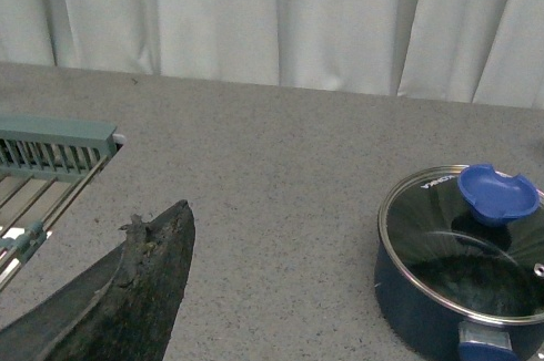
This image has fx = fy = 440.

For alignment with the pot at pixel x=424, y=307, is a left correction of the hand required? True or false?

false

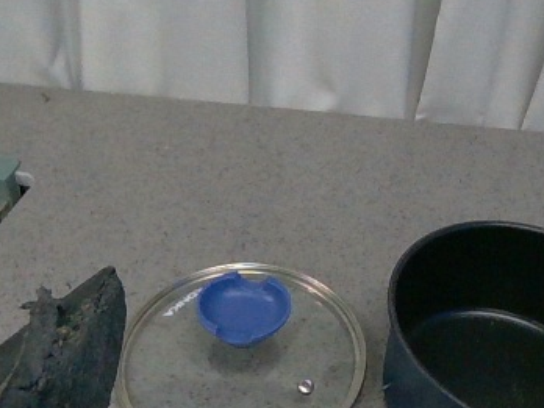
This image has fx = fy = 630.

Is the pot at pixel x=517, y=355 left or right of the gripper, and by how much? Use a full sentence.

The sideways correction needed to align the end effector with the pot at pixel x=517, y=355 is 5.0 inches right.

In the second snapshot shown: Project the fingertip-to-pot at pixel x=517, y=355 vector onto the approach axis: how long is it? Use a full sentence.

Along the tool axis, the pot at pixel x=517, y=355 sits beyond the tool tip by 9.2 inches.

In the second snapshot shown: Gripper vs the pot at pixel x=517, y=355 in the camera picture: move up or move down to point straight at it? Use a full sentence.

Seen from the hand camera, aiming at the pot at pixel x=517, y=355 calls for a shift down.

